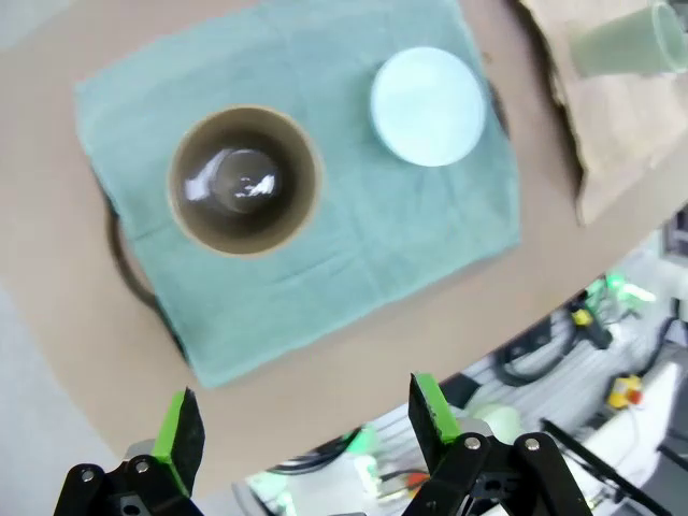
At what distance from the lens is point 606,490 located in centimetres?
84.9

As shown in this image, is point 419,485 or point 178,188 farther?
point 419,485

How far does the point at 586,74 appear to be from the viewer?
41.4 cm

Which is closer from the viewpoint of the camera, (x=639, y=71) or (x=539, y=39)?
(x=639, y=71)

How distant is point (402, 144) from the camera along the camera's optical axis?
334 mm

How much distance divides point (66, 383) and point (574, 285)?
68.2cm

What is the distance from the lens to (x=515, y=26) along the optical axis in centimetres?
38.8

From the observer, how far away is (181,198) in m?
0.22

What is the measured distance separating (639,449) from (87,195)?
1444 mm

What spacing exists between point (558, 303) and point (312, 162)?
45.3cm

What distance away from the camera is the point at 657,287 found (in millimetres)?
631

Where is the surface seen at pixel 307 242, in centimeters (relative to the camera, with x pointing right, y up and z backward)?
(-2.8, 2.4, -38.7)

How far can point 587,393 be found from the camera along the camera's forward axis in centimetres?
79.0

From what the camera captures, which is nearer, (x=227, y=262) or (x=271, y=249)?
(x=271, y=249)

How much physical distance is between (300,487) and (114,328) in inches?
15.84

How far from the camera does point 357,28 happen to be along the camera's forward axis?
34.3 cm

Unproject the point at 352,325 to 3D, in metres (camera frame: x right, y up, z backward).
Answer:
(0.018, -0.064, -0.427)

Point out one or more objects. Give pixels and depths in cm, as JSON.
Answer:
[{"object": "tan tumbler", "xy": [244, 178], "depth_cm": 35.8}]
